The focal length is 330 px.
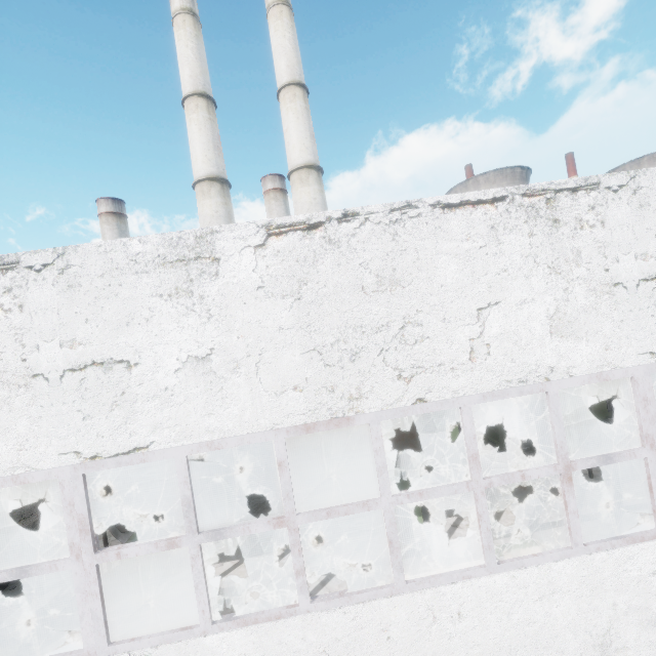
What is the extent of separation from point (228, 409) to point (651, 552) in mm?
6293

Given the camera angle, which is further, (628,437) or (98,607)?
(628,437)

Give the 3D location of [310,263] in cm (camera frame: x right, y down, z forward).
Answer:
(-24, -87, 445)

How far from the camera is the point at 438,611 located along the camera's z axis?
4.46 metres

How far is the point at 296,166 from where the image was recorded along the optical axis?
23531 mm

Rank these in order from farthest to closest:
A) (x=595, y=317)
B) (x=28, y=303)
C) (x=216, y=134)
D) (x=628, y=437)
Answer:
(x=216, y=134)
(x=628, y=437)
(x=595, y=317)
(x=28, y=303)

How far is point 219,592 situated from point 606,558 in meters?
8.61

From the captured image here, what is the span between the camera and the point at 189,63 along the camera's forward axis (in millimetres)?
23422

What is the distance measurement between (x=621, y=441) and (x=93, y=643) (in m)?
16.1

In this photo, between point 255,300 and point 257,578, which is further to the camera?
point 257,578

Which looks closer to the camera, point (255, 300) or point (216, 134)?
point (255, 300)

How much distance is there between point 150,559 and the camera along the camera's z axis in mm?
9078

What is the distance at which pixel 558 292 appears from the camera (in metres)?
4.66

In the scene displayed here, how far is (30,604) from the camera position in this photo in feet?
30.3

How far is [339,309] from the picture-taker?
14.6ft

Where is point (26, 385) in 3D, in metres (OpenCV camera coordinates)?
(-3.86, 0.74, 4.20)

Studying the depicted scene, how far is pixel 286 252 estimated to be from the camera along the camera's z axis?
443 centimetres

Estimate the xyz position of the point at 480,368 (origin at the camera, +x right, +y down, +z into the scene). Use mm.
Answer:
(2119, 564, 4566)

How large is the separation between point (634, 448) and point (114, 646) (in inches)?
300

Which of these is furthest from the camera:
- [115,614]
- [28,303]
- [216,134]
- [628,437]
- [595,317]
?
[216,134]

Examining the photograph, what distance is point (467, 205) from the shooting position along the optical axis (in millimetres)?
4605

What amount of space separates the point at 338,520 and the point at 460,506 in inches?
158

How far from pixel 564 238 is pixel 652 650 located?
5.96 metres
